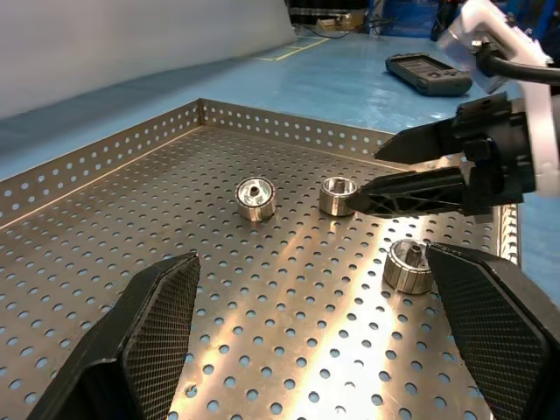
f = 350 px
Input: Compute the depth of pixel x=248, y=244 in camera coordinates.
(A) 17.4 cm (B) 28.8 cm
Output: (B) 28.8 cm
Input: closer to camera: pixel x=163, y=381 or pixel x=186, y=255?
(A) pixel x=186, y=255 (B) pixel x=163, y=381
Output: (B) pixel x=163, y=381
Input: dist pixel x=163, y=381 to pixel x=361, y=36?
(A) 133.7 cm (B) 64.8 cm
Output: (A) 133.7 cm
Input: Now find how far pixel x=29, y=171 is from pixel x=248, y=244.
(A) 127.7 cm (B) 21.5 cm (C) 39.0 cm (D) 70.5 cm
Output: (B) 21.5 cm
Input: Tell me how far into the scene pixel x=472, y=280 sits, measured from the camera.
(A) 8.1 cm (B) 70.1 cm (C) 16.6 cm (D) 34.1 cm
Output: (A) 8.1 cm
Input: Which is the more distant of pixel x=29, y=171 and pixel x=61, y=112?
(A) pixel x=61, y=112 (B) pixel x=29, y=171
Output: (A) pixel x=61, y=112
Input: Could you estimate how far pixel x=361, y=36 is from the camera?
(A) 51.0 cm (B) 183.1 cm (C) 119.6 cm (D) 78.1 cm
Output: (C) 119.6 cm
